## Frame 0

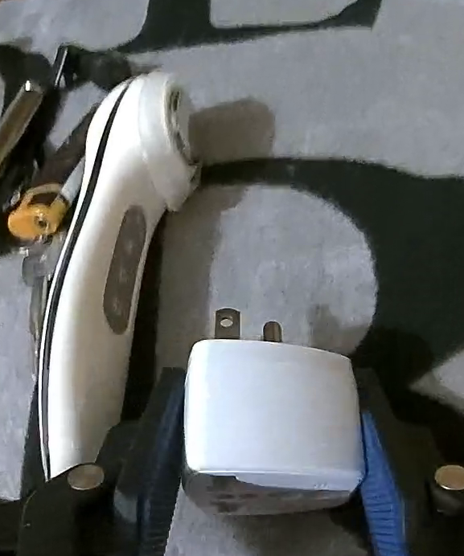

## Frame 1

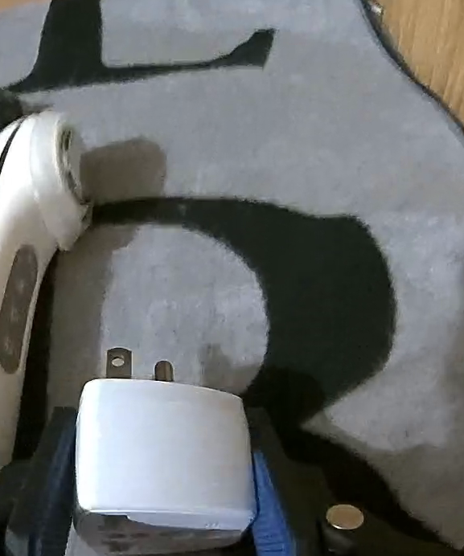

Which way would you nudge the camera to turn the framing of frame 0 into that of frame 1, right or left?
right
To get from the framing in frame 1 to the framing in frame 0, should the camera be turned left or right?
left
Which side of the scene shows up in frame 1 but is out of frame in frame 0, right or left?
right
